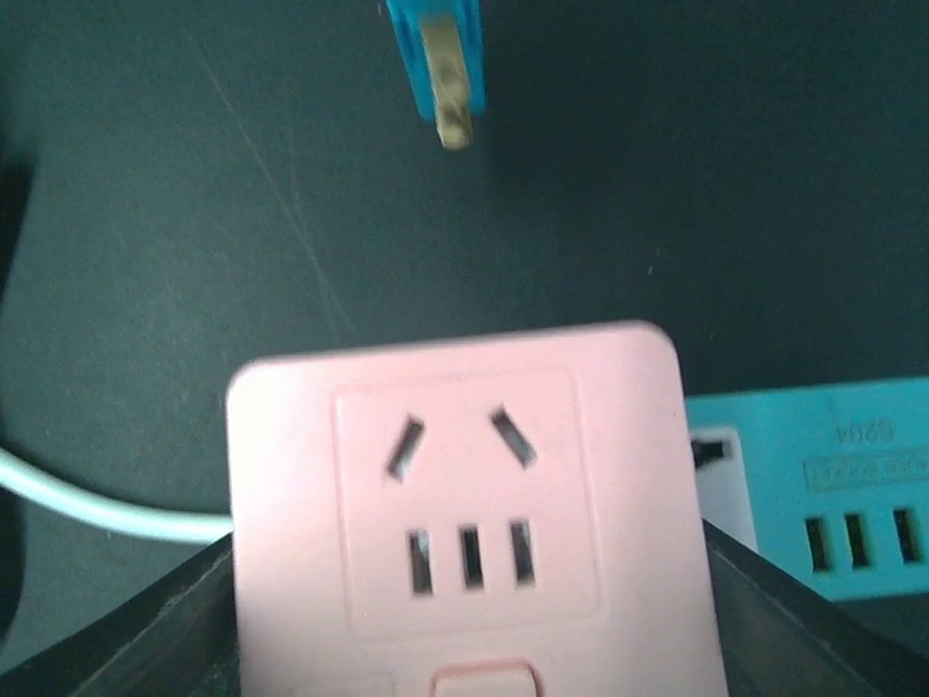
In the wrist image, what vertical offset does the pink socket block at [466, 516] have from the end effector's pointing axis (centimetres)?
Up: 2.2 centimeters
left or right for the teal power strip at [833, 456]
Right
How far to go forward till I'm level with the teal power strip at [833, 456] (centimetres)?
Approximately 3.9 centimeters
